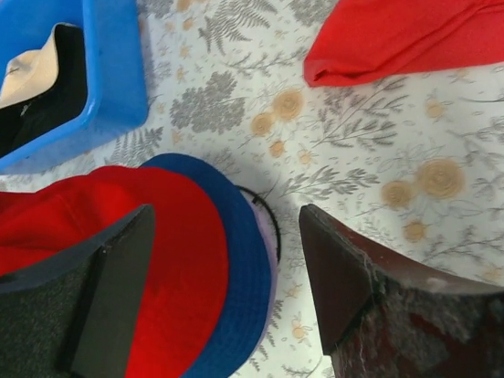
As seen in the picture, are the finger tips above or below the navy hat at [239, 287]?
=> above
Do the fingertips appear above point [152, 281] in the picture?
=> yes
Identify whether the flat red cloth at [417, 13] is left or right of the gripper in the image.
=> right
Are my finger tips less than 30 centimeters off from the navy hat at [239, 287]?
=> yes
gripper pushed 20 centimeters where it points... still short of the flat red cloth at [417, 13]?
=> yes
